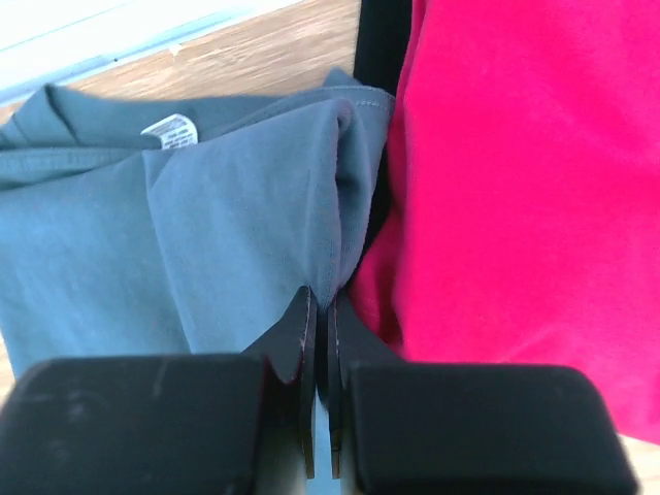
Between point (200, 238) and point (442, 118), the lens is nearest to point (442, 118).
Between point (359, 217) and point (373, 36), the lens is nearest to point (359, 217).
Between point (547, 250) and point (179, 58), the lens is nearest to point (547, 250).
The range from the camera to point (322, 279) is 133 mm.
